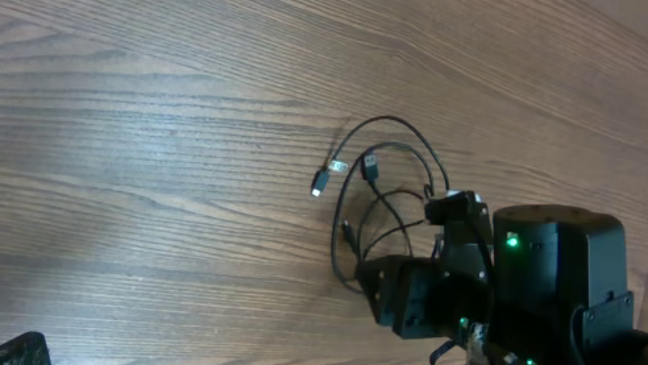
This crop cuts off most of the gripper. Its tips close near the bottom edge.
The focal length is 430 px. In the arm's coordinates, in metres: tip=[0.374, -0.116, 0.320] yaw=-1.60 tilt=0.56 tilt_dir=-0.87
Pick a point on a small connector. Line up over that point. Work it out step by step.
Small connector: pixel (320, 181)
Going straight down, the gripper lands at: (111, 214)
Gap right in the image ≈ 0.218 m
Gap up in the image ≈ 0.030 m
Image right, in the arm's axes = (cos(yaw), sin(yaw)) = (cos(-1.60), sin(-1.60)) = (-0.029, -1.000)
Image up, in the arm's axes = (-sin(yaw), cos(yaw)) = (1.000, -0.029)
Move = gap right · image right + gap up · image up = 0.218 · (-0.029, -1.000) + 0.030 · (1.000, -0.029) = (0.024, -0.219) m
Goal = tip + move = (0.374, -0.116) + (0.024, -0.219) = (0.398, -0.335) m
Distance to move = √(0.024² + (-0.219)²) = 0.220 m
Lined up already (within 0.02 m)? 0.220 ≥ 0.02, so no
